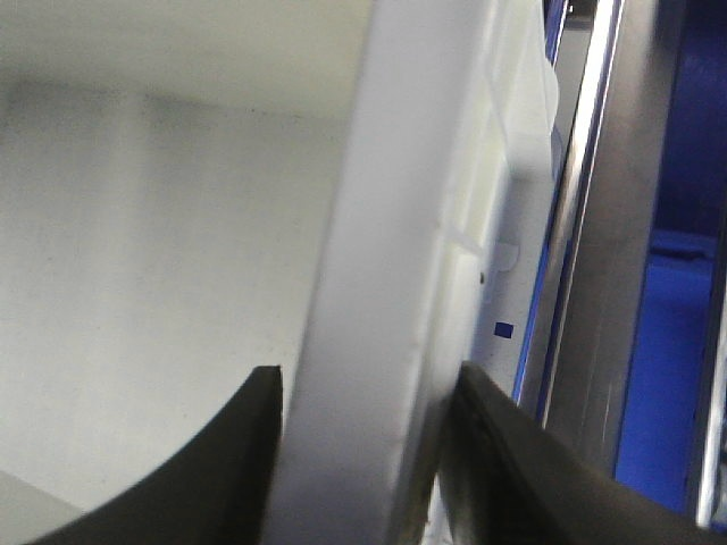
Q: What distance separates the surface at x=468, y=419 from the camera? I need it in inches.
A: 3.8 in
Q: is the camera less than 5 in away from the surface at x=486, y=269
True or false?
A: false
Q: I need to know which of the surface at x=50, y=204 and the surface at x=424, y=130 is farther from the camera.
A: the surface at x=50, y=204
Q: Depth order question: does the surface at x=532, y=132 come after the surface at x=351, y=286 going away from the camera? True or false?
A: true
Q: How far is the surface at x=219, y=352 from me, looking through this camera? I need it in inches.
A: 11.9 in
